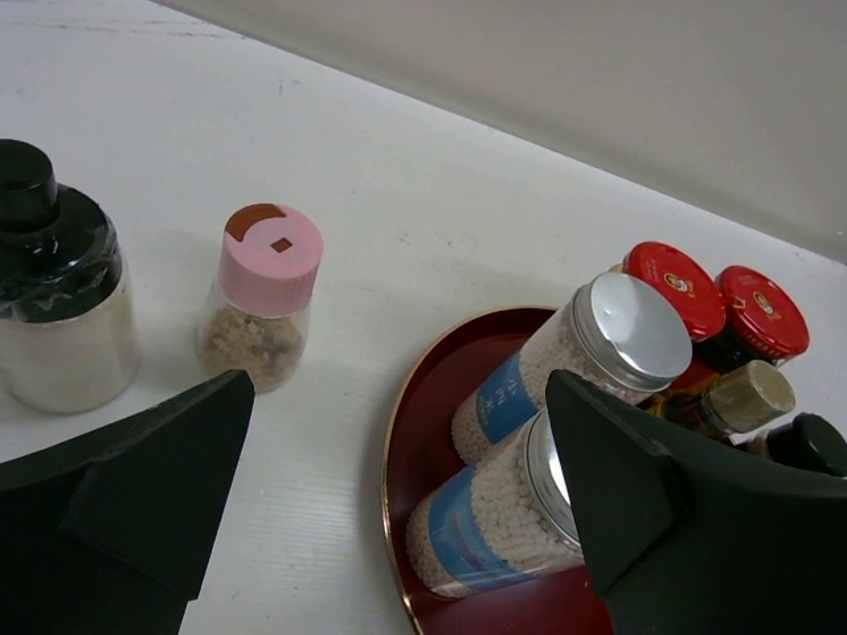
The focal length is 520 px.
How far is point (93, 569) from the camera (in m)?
0.079
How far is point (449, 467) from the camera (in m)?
0.327
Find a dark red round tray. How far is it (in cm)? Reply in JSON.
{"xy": [557, 605], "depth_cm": 30.5}
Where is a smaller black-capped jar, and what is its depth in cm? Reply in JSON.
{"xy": [69, 338], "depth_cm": 21.7}
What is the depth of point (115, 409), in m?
0.277
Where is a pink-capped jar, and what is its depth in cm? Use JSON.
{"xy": [254, 323], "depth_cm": 25.8}
